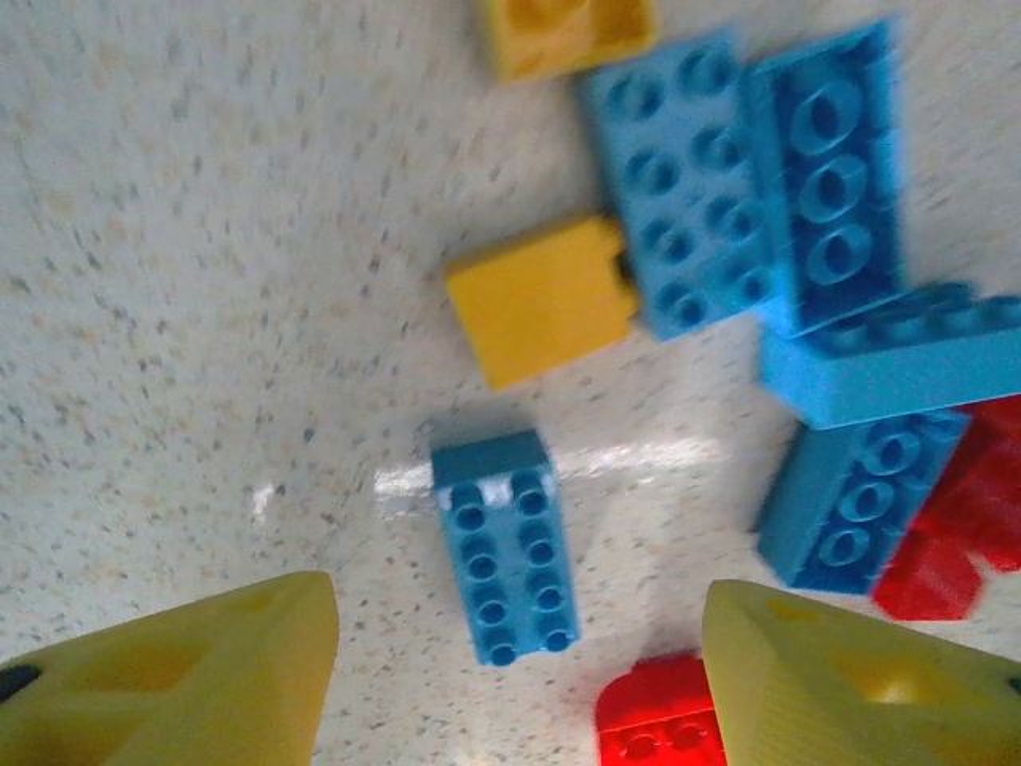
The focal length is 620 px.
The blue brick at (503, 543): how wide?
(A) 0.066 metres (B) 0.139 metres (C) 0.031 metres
C
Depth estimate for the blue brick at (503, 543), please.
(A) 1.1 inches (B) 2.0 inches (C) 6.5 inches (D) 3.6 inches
C
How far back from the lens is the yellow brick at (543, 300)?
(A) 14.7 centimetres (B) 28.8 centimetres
A
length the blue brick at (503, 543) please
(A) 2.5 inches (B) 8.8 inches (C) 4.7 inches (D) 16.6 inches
A
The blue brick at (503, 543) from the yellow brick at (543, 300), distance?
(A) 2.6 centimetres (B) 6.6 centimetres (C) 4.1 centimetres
B
